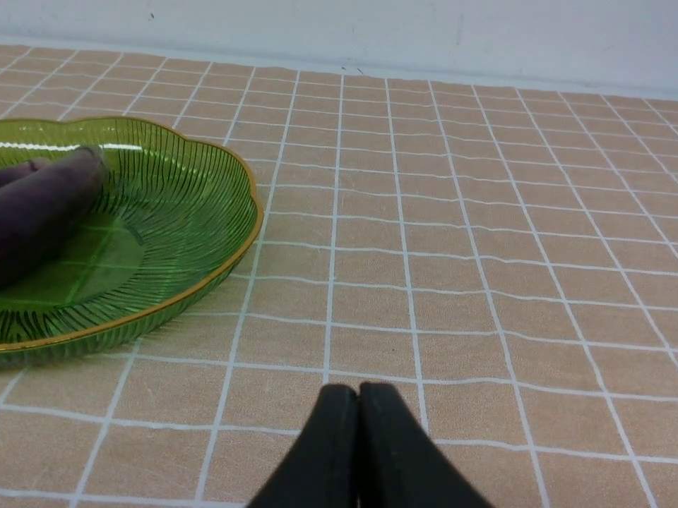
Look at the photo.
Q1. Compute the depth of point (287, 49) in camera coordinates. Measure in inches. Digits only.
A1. 26.8

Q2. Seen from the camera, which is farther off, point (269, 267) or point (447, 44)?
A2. point (447, 44)

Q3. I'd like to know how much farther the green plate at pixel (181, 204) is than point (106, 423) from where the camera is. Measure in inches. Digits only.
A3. 5.2

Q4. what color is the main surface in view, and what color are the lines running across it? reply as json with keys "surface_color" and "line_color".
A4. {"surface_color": "tan", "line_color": "white"}

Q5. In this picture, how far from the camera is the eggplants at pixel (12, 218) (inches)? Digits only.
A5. 12.3

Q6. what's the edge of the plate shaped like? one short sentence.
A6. it's rounded with a wavy, scalloped rim.

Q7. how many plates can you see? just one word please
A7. one

